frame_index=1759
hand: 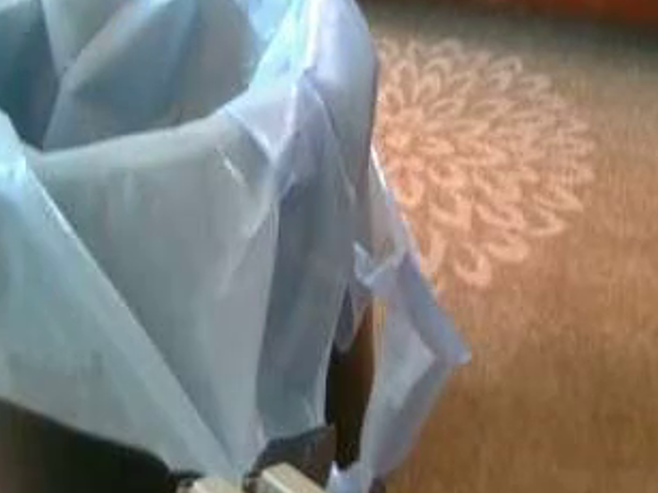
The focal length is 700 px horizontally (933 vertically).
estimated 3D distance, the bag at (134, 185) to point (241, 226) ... 0.04 metres
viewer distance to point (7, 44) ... 0.39 metres
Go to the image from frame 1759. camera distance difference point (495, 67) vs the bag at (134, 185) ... 0.64 metres
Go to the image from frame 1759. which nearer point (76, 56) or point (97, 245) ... point (97, 245)
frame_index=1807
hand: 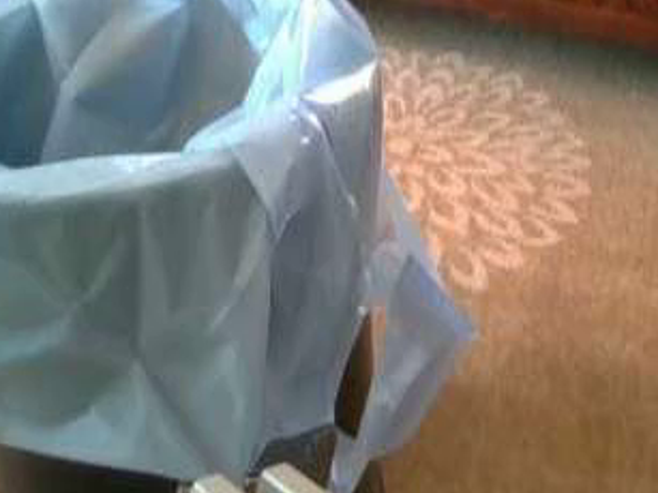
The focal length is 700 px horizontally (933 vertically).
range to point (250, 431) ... 0.28 metres
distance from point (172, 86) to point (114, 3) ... 0.04 metres
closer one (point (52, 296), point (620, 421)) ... point (52, 296)
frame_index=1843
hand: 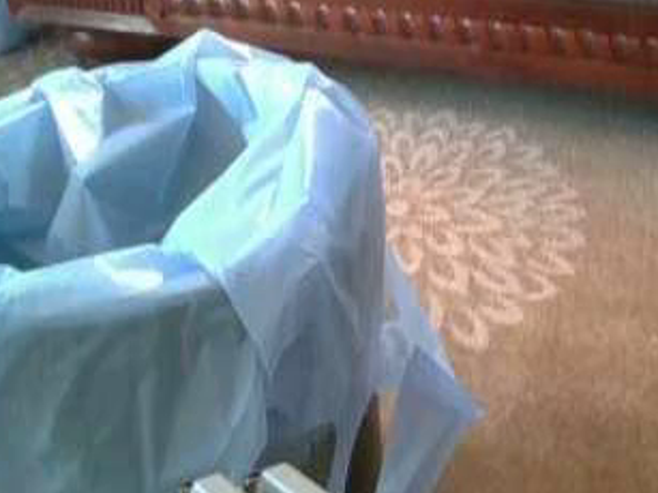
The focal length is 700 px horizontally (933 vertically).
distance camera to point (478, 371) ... 0.64 metres
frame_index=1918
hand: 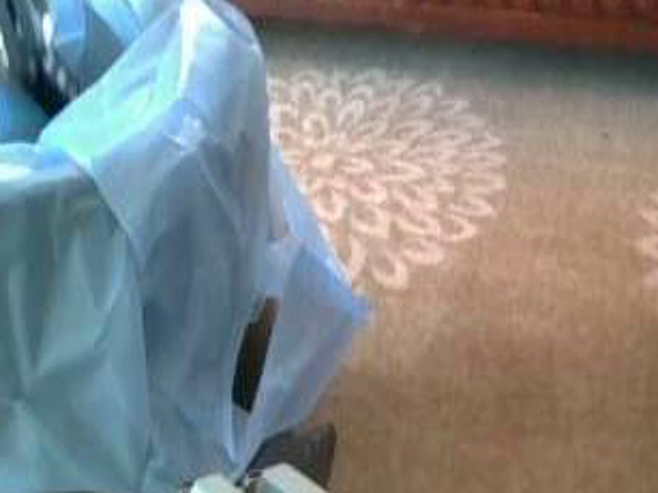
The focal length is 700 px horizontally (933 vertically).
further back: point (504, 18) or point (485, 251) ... point (504, 18)
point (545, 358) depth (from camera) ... 0.59 metres
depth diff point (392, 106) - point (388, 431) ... 0.39 metres
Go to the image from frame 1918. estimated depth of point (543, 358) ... 0.59 metres
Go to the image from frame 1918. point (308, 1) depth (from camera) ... 0.95 metres
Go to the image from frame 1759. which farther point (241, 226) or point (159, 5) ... point (159, 5)
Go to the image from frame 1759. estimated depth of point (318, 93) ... 0.27 metres
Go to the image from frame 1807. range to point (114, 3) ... 0.41 metres
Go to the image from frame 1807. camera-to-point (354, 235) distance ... 0.30 metres
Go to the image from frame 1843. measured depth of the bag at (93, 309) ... 0.29 metres
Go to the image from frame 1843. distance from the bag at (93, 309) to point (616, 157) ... 0.75 metres
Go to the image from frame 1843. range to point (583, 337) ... 0.65 metres
